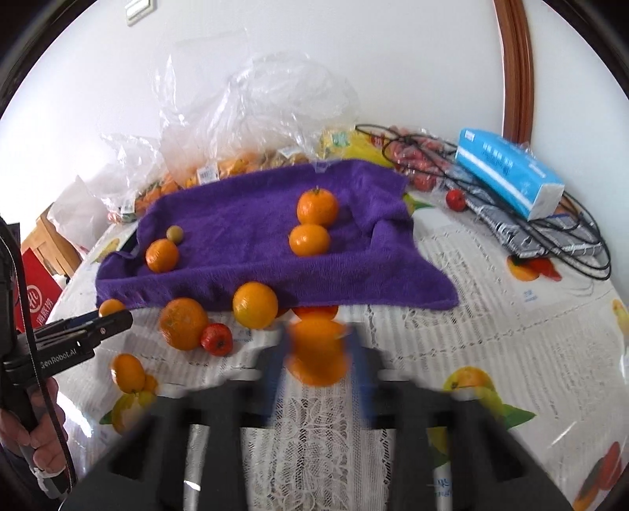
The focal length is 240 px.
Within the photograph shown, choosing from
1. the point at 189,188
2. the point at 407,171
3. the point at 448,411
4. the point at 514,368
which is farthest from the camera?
the point at 189,188

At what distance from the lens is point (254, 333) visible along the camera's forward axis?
0.177 metres

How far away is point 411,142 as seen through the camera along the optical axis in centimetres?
32.0

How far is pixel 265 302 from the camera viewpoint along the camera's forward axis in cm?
16.7

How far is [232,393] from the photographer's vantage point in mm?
71

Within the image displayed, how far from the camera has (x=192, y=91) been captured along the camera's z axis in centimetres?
24.6

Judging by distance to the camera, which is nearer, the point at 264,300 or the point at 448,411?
the point at 448,411

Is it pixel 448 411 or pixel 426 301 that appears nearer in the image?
pixel 448 411

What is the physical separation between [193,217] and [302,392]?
0.303 metres

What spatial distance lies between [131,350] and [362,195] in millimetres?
289

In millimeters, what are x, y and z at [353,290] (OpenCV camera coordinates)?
(25, 17, 176)

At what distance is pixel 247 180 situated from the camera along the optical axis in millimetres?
329

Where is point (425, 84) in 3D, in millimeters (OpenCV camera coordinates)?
(217, -370, 352)

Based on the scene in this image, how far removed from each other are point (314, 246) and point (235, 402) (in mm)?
154

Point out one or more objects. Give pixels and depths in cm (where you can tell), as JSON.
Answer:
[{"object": "towel", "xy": [252, 260]}, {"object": "blue tissue pack", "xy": [507, 173], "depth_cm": 21.4}, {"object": "tablecloth", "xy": [491, 315], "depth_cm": 15.3}, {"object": "small orange fruit", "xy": [317, 350], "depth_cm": 12.6}, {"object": "small red fruit", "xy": [455, 200], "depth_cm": 25.1}, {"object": "red box", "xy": [37, 303]}]

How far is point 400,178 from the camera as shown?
0.940 ft

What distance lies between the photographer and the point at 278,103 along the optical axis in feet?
0.940

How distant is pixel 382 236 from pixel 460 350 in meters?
0.105
